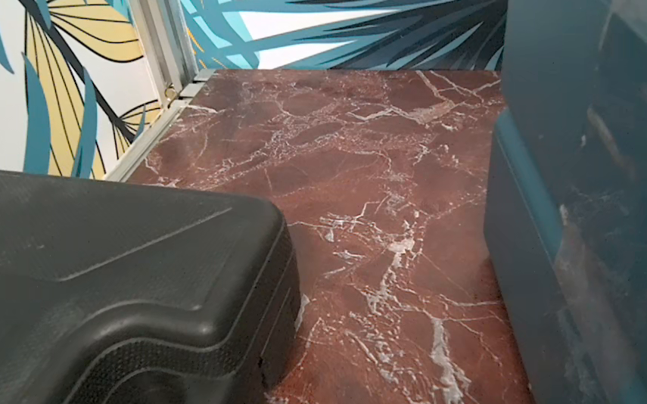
Figure out whether point column 381, row 300 or point column 398, row 197 is nearer the camera.
(a) point column 381, row 300 (b) point column 398, row 197
Answer: (a)
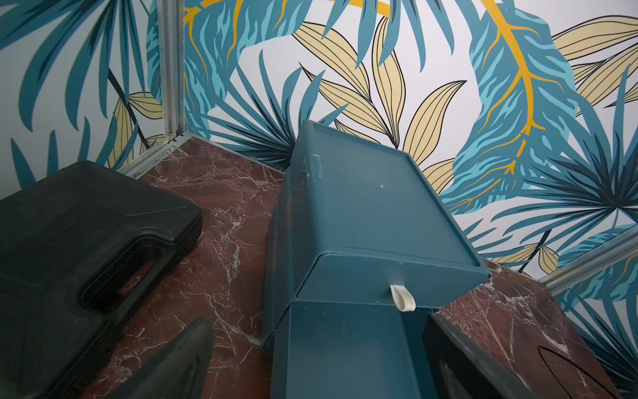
Figure out whether point column 339, row 179 or point column 126, row 35 is nearer the camera.
(a) point column 339, row 179 (b) point column 126, row 35
Answer: (a)
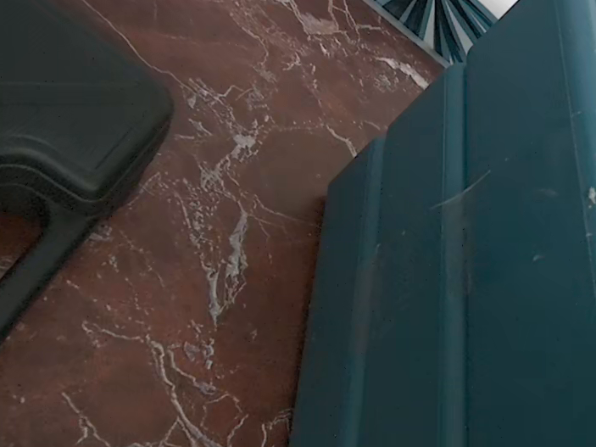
Figure out whether point column 341, row 242 or point column 458, row 47 is nearer the camera.
(a) point column 458, row 47 (b) point column 341, row 242
Answer: (b)
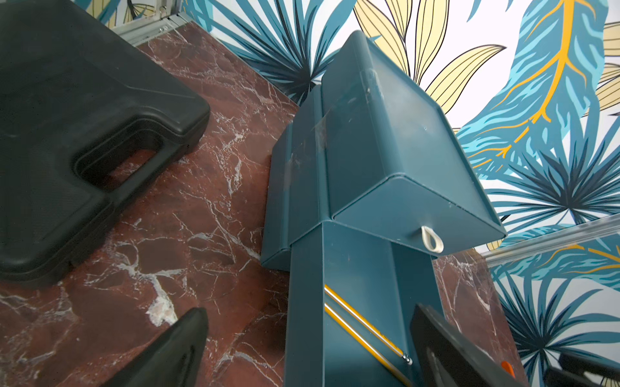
Figure out whether point column 304, row 170 or point column 276, row 46 is nearer the camera.
(a) point column 304, row 170 (b) point column 276, row 46
Answer: (a)
